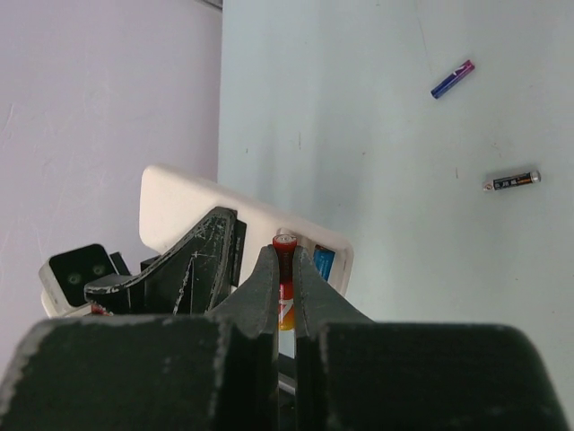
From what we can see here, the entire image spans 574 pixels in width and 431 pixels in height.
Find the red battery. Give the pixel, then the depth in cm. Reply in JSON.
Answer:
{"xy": [285, 245], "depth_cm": 13.8}

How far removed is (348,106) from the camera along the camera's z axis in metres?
0.44

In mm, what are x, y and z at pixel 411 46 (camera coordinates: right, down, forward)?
(131, -186, 378)

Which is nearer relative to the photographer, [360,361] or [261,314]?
[360,361]

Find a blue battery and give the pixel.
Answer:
(323,262)

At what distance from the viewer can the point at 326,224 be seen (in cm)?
46.2

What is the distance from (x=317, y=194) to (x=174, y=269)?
309 millimetres

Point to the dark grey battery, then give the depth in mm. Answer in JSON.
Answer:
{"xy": [511, 180], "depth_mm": 289}

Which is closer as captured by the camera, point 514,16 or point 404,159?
point 514,16

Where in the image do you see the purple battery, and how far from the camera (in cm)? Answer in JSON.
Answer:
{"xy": [450, 80], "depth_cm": 33.4}

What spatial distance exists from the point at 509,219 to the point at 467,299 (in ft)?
0.27

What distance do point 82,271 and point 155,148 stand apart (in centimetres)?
47.7

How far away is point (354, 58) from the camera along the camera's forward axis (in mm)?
440

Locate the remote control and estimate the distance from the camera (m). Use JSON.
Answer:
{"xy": [180, 198], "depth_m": 0.191}

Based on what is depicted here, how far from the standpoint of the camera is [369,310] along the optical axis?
40.3cm

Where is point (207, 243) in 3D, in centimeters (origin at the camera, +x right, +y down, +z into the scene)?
(-4.2, 1.3, 17.6)

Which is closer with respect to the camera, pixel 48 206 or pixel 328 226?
pixel 328 226

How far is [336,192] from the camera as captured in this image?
0.45 m

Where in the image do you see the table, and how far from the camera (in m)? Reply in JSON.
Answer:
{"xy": [377, 135], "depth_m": 0.407}

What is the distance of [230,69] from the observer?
0.68 meters

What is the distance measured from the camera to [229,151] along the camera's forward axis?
670 millimetres

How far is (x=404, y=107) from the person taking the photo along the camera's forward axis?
38.1 centimetres

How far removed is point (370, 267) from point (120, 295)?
0.28 m
